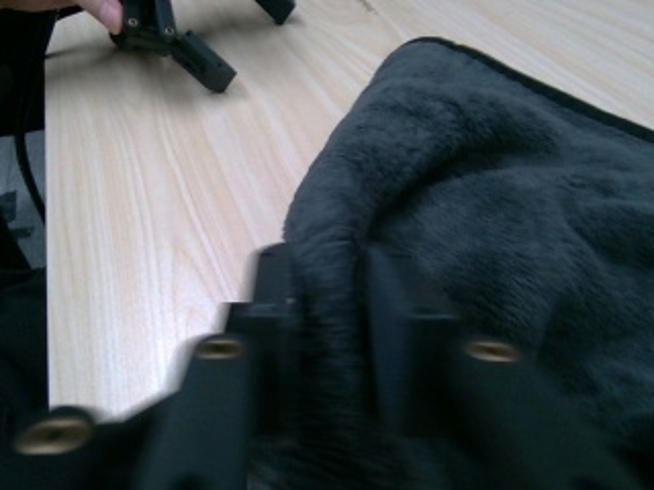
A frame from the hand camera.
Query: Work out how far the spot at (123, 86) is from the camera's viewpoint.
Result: approximately 32.8 centimeters
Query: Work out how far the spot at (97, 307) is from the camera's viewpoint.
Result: approximately 20.2 centimeters
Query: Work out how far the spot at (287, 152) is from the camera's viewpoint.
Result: approximately 25.8 centimeters
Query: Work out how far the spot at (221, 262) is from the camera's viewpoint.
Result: approximately 21.2 centimeters
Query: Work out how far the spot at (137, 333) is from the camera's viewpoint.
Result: approximately 19.2 centimeters
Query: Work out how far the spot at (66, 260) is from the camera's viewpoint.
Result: approximately 22.3 centimeters
